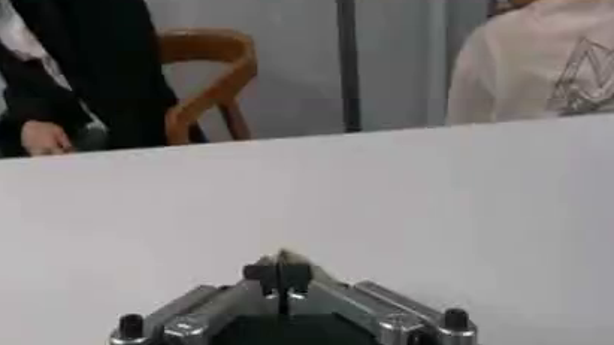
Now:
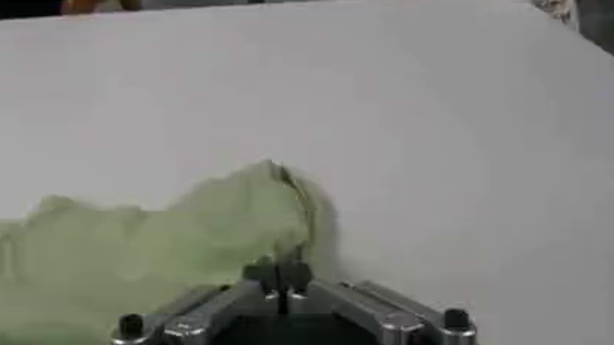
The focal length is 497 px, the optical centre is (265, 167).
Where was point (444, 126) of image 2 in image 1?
[572, 309]
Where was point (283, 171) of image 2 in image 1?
out of view
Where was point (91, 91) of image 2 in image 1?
[188, 242]
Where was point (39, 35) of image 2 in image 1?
[143, 169]
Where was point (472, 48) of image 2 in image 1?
[598, 195]
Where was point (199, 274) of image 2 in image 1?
out of view
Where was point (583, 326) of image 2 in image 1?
out of view
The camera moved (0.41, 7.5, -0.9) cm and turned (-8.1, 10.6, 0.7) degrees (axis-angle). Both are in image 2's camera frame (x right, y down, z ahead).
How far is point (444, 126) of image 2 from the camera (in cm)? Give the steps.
In image 1: (572, 309)
Lens distortion: small
With the camera's turn undone = (572, 309) rotated by (8.1, -10.6, -0.7) degrees = (452, 224)
Disparity in y = 224 - 126 = 98 px
Pixels from centre = 224 - 167 = 57 px
Depth = (focal length * move down - pixels from centre * move ahead) / disparity = (497 * 7.5 - 57 * (-0.9)) / 98 = (3727.5 - (-51.3)) / 98 = 3778.8 / 98 = 38.6 cm
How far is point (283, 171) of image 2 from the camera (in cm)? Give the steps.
In image 1: out of view, so can't triangulate
Depth by eye ~ 32.1 cm
